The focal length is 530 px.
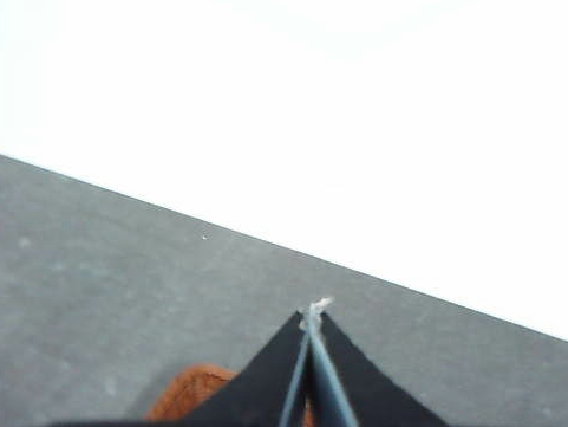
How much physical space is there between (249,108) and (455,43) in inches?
11.81

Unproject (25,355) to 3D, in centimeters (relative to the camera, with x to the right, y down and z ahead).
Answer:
(-29.0, 16.0, 62.0)

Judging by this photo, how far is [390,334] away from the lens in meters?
0.748

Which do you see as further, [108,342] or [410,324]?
[410,324]

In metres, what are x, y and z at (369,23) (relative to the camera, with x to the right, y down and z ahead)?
(0.108, -0.241, 0.673)

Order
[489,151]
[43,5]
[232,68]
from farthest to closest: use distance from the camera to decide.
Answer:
[43,5] > [232,68] > [489,151]

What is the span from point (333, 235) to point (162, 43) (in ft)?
1.255

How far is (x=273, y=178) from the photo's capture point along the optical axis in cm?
83.0

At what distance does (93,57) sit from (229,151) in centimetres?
24.6

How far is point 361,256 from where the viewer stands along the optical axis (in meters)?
0.846

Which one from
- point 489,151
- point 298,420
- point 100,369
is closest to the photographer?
point 298,420

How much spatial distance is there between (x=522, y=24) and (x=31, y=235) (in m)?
0.719

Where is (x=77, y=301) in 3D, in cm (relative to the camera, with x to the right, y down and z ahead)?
(-26.6, 11.3, 70.7)

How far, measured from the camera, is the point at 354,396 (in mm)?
87

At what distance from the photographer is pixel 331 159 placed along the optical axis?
0.783 meters

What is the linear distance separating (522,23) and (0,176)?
821mm

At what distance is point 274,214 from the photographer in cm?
86.4

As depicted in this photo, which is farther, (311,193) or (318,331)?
(311,193)

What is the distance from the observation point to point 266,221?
0.875 metres

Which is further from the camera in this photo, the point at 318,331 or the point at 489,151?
the point at 489,151

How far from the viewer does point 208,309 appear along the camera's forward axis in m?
0.732

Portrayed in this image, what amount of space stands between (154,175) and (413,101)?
0.447 metres

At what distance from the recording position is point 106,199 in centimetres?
91.3
